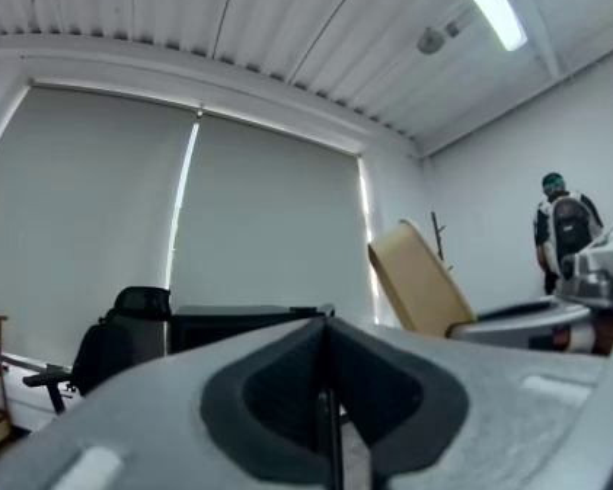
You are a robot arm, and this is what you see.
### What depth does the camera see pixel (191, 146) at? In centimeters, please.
148.0 cm

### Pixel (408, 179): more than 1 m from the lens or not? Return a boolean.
True

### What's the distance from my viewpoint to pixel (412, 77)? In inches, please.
60.0 in

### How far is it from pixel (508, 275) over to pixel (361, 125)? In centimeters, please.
221.1 cm

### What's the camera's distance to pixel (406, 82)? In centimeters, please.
158.3 cm

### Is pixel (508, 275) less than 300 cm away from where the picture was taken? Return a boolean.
True

